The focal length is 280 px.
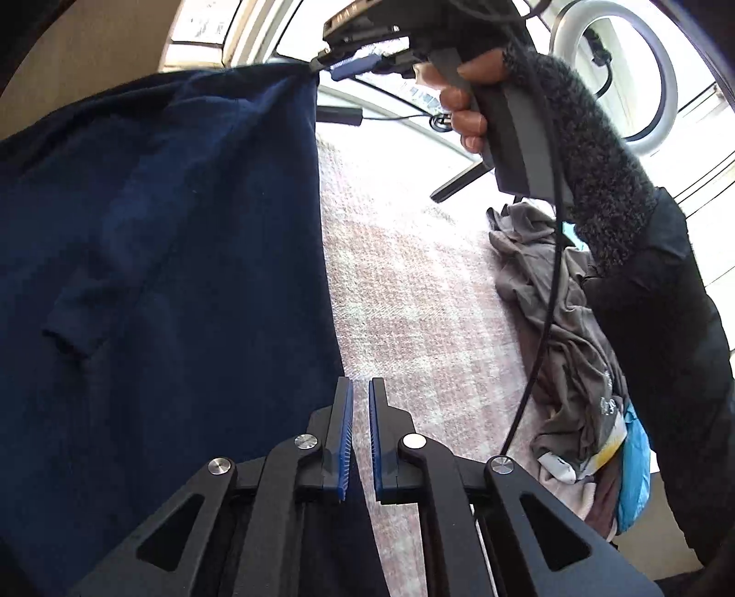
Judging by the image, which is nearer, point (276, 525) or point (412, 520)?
point (276, 525)

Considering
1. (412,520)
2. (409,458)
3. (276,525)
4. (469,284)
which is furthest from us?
(469,284)

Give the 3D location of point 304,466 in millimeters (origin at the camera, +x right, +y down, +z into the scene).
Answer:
(-17, 46, 72)

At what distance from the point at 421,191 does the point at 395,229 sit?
96mm

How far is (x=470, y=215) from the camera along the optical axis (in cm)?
35.9

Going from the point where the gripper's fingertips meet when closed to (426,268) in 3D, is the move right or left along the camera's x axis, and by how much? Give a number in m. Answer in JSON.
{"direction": "right", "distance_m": 0.057}

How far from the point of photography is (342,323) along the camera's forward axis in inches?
7.31

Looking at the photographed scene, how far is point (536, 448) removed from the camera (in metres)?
0.20

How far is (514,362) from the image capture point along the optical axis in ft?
0.90

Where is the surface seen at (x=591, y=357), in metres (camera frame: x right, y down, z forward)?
(0.229, 0.049, 0.215)

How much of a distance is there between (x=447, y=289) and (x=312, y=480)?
8.89 inches

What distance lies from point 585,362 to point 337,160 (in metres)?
0.32

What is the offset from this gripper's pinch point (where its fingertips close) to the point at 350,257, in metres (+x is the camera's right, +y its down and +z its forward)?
(-0.011, -0.074, 0.081)

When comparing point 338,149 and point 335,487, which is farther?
point 338,149

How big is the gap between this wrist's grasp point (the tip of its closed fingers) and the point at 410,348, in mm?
86

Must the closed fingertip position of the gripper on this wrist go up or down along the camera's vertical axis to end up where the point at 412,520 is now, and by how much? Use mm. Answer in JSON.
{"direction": "down", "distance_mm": 110}

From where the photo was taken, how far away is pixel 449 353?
22.9 cm

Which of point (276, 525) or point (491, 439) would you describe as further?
point (491, 439)

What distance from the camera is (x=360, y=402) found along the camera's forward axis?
0.17m

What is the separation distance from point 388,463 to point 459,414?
0.516 feet

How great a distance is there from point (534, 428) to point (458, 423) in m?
0.09

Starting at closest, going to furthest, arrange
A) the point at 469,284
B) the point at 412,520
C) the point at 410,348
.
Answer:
1. the point at 412,520
2. the point at 410,348
3. the point at 469,284

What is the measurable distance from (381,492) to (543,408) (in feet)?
0.82

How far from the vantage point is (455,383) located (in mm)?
221

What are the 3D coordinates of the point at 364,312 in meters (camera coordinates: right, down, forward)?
(-0.001, 0.002, 0.199)

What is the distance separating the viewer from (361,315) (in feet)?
0.64

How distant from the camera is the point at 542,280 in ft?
0.87
